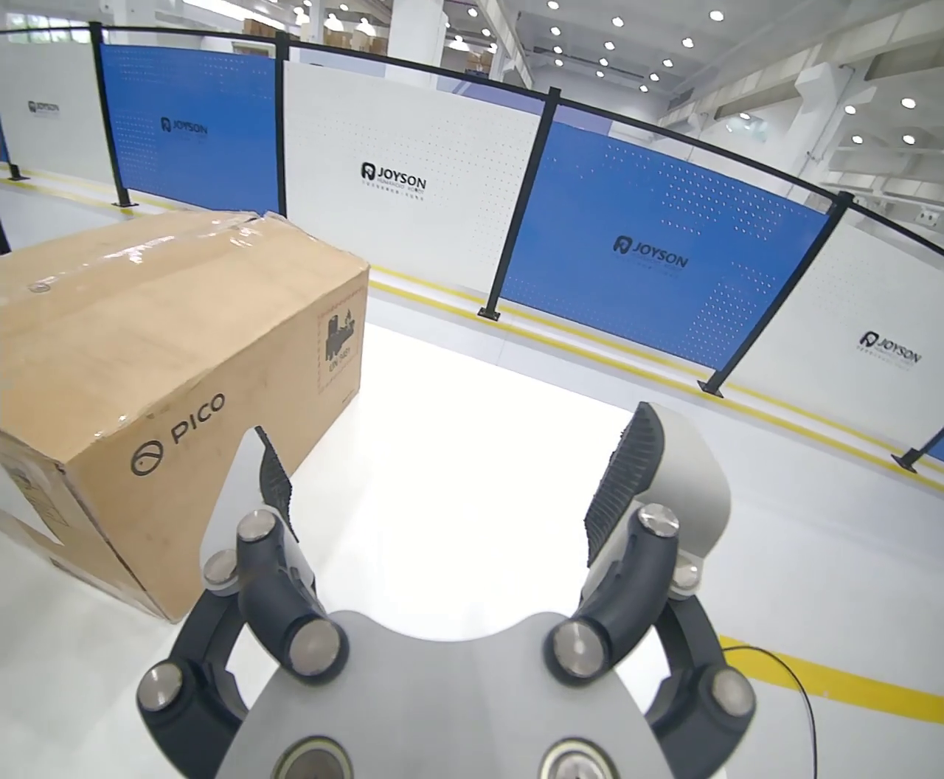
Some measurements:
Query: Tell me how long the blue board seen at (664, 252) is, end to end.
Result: 141.7 centimetres
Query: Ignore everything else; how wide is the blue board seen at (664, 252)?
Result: 96.8 centimetres
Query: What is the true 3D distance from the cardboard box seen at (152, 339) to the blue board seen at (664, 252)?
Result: 223.1 centimetres
